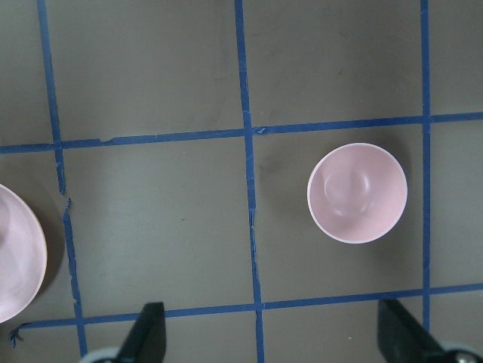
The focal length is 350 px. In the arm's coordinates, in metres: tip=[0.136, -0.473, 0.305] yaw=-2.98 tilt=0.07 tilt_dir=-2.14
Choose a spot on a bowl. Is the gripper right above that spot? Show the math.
Bowl: pixel (358, 185)
Spot straight below the gripper: (244, 213)
Offset right in the image ~ 0.149 m
Offset up in the image ~ 0.034 m
Image right, in the arm's axes = (cos(yaw), sin(yaw)) = (cos(-2.98), sin(-2.98)) = (-0.987, -0.161)
Image up, in the arm's axes = (-sin(yaw), cos(yaw)) = (0.161, -0.987)
Move = offset right * image right + offset up * image up = 0.149 * (-0.987, -0.161) + 0.034 * (0.161, -0.987) = (-0.142, -0.058) m
Goal = tip + move = (0.136, -0.473) + (-0.142, -0.058) = (-0.006, -0.531) m
Length of the move = sqrt((-0.142)**2 + (-0.058)**2) = 0.153 m
Lined up (within 0.02 m)? 0.153 >= 0.02, so no
